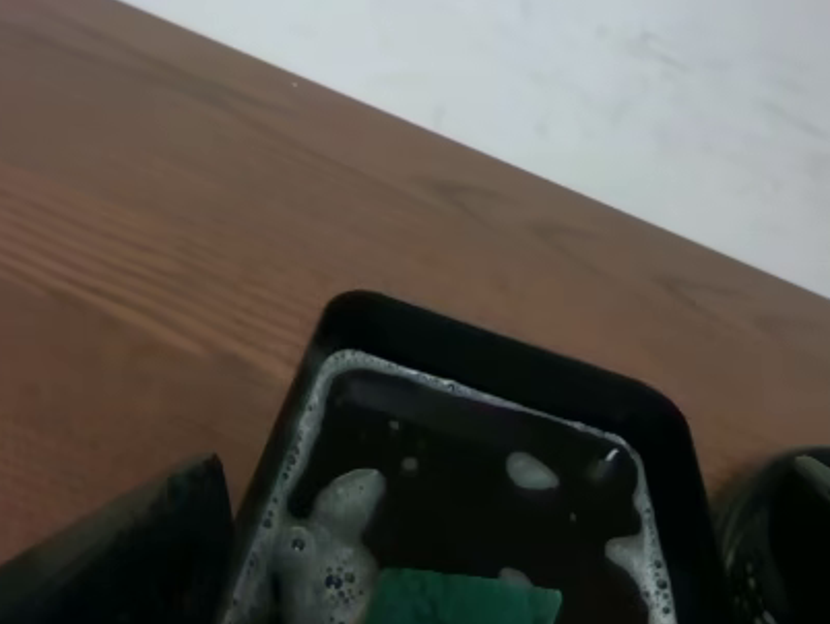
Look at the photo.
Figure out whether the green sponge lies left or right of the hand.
left
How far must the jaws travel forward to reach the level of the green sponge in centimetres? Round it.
8
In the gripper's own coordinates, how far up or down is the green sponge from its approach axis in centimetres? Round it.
down: 13
